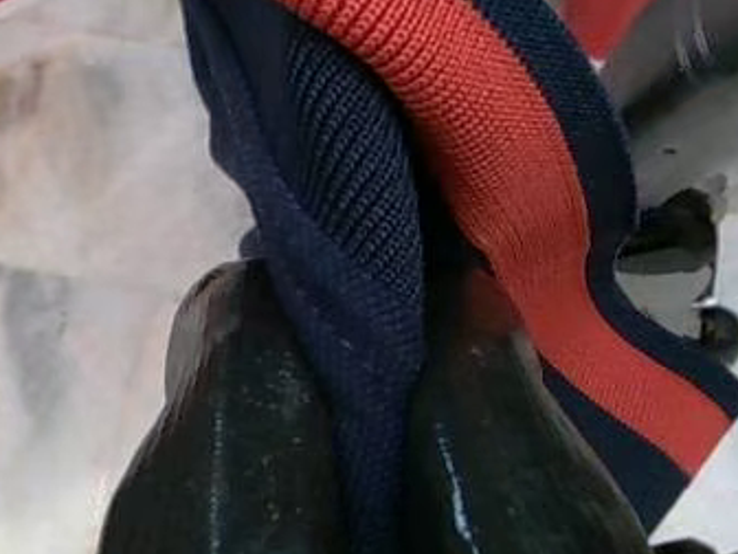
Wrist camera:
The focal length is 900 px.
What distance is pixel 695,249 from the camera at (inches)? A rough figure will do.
22 in
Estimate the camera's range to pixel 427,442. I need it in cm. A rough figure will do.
6 cm
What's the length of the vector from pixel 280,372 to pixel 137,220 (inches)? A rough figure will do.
37 in
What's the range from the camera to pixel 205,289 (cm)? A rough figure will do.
8 cm
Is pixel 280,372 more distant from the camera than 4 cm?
Yes
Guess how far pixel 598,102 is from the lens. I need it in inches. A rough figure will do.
3 in
